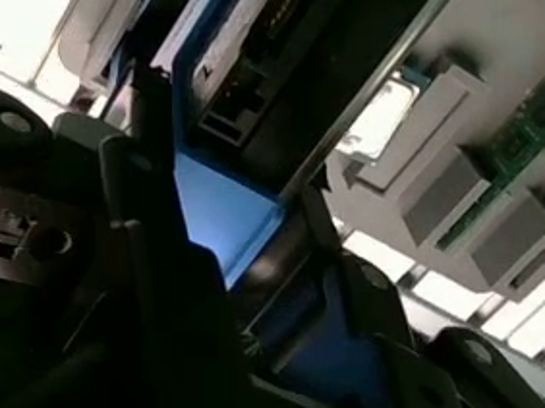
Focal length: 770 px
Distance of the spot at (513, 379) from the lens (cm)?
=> ~12.5 cm
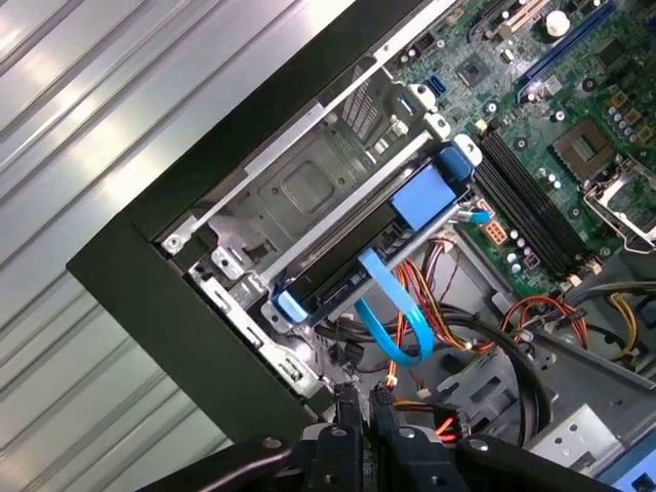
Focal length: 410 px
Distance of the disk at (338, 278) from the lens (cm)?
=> ~20.3 cm
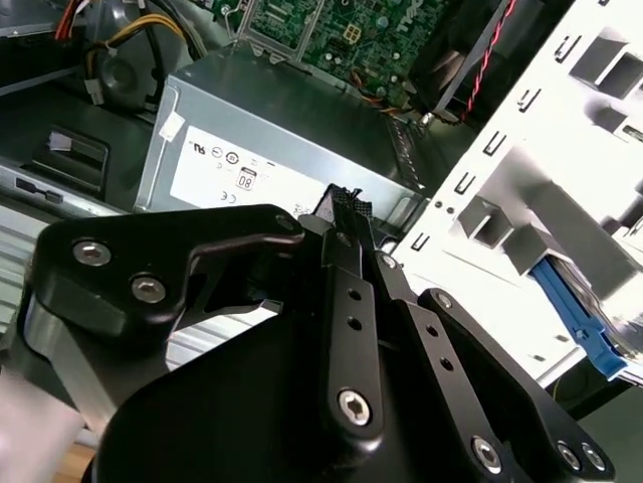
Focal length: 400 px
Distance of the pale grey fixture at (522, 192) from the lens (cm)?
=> ~36.8 cm
